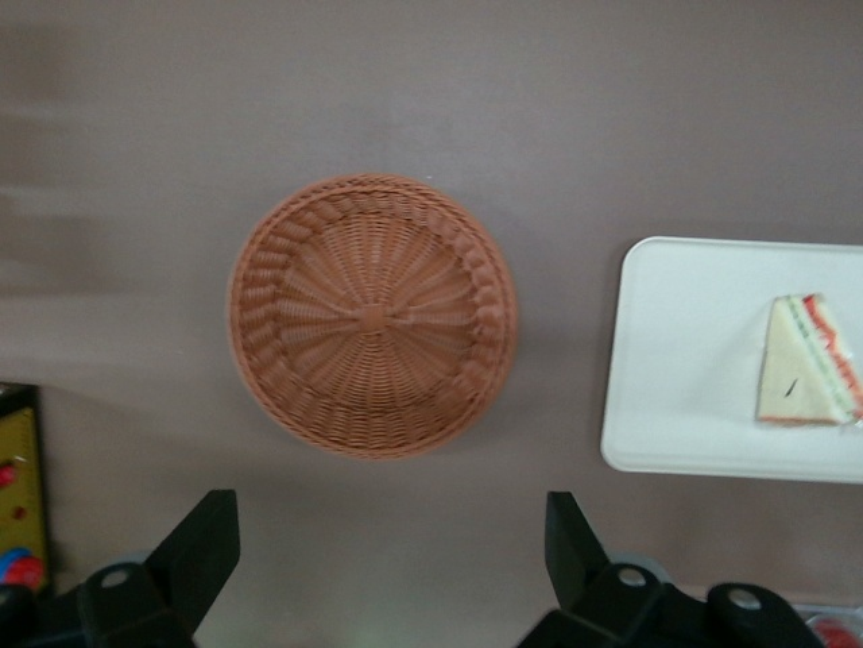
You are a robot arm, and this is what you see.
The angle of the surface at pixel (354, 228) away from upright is 81 degrees.
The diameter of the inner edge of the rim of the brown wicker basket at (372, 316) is 274 millimeters.
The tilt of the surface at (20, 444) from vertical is 2 degrees.
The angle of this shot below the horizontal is 79 degrees.
